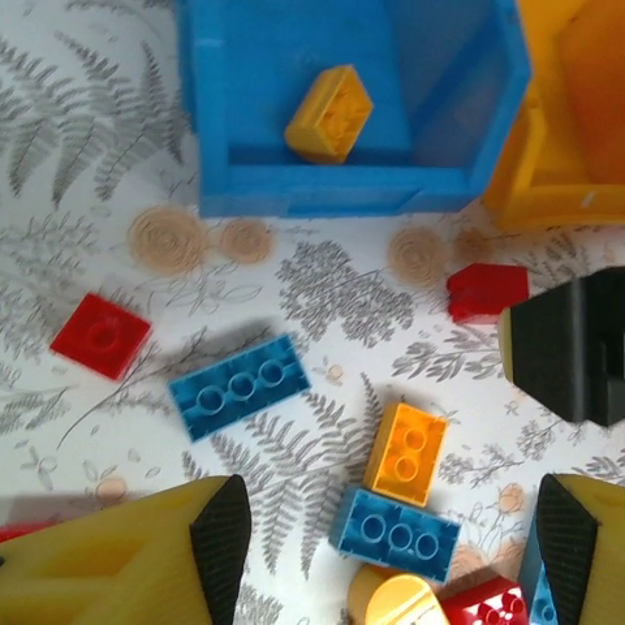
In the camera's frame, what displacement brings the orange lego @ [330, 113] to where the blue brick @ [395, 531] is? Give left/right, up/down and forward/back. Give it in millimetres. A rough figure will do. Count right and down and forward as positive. +37, +229, -21
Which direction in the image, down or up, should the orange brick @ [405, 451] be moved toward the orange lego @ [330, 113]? up
